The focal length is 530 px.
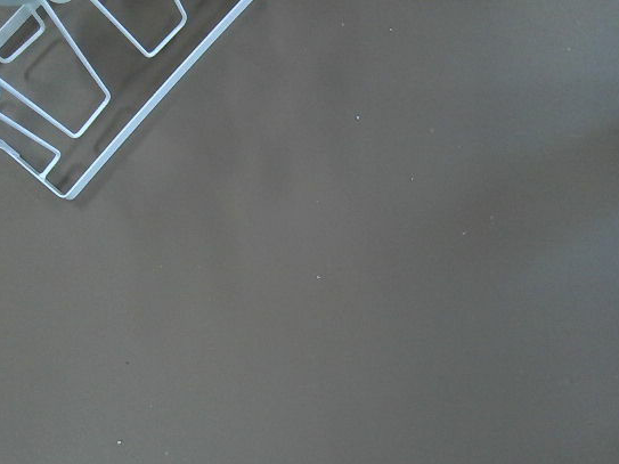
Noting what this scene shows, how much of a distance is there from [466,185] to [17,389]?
38.9 centimetres

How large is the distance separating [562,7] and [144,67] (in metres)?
0.34

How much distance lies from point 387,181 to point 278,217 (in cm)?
9.1

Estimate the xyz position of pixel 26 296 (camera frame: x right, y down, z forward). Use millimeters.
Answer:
(-222, 51, 405)

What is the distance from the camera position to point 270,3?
431 mm

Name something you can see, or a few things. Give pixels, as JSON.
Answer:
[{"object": "wire rack", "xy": [62, 76]}]

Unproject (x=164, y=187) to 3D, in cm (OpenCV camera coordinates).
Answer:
(-11.5, -3.5, 41.7)

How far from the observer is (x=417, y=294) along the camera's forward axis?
42.1 centimetres

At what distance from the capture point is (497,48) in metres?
0.44

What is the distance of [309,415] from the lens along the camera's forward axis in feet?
1.34

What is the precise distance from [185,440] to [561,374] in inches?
11.84

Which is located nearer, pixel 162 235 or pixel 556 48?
pixel 162 235

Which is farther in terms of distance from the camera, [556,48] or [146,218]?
[556,48]

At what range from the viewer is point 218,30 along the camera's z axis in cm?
42.7

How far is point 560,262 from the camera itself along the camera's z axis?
42.9cm

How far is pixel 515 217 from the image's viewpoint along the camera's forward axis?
430mm

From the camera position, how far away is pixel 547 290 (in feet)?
1.40
